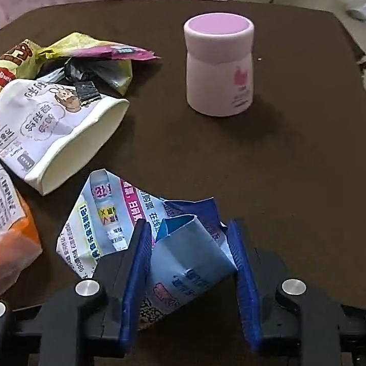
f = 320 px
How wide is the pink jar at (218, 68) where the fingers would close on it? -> 0.048 meters
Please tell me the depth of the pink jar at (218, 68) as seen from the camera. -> 0.208 meters
